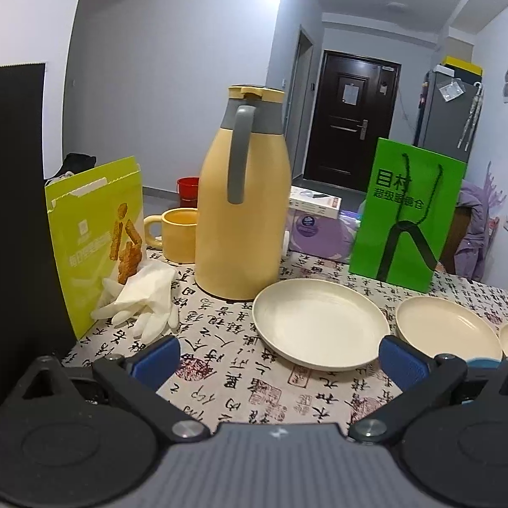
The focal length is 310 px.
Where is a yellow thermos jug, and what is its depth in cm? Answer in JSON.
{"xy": [245, 174], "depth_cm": 38.9}
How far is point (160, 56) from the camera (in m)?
2.47
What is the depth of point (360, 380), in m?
0.36
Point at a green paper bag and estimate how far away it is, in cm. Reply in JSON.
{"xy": [415, 185], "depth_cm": 51.4}
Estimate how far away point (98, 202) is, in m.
0.34
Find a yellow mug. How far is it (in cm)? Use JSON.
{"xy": [176, 242], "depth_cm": 53.2}
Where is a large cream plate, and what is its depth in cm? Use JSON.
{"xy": [435, 325], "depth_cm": 48.2}
